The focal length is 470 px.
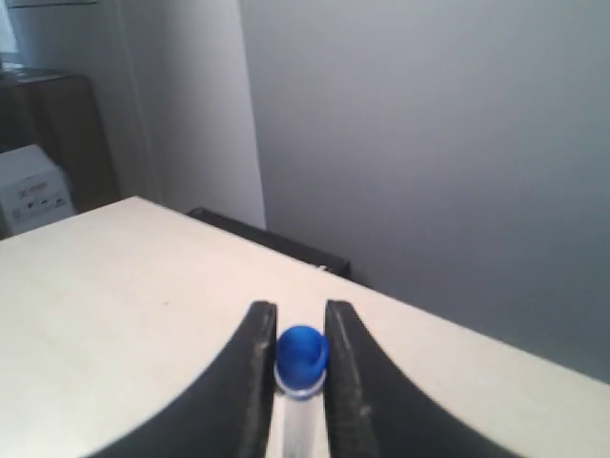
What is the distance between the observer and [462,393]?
482 millimetres

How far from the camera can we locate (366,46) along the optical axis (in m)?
0.902

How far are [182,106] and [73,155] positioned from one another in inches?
26.47

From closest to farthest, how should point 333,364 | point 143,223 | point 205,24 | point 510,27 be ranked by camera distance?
point 333,364, point 510,27, point 143,223, point 205,24

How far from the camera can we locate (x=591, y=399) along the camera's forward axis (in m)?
0.469

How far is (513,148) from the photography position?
772mm

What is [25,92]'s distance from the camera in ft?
5.514

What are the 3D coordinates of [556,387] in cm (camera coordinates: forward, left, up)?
(48.5, -25.8, -18.2)

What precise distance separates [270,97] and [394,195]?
399mm

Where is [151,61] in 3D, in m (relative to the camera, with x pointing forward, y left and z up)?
(1.495, 0.483, 0.469)

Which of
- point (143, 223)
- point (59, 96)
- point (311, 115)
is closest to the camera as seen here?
point (143, 223)

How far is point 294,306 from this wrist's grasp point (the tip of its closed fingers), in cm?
52.6

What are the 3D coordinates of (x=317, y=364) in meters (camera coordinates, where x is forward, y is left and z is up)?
(0.110, -0.003, -0.036)

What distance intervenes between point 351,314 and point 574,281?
800 millimetres

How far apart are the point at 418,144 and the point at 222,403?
864 millimetres

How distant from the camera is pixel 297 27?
100.6cm

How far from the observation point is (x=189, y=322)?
2.013ft

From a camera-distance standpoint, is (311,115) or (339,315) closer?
(339,315)

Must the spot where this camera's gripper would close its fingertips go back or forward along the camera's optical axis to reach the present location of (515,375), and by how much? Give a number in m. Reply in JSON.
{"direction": "forward", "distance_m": 0.383}

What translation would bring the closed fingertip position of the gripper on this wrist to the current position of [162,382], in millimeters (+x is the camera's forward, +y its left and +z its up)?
(395, 153, -155)

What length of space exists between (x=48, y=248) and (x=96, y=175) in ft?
3.937

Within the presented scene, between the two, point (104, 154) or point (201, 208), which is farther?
point (104, 154)

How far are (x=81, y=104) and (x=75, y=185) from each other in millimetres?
318

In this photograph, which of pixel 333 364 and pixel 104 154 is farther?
pixel 104 154

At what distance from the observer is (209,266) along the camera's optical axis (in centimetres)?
74.9

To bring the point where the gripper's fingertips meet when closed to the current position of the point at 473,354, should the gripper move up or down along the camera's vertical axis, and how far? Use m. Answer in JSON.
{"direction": "down", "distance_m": 0.132}

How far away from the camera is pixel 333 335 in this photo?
3.85 inches
